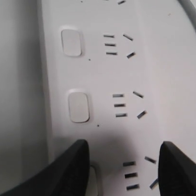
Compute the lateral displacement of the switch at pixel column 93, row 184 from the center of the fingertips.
left by 1.6 cm
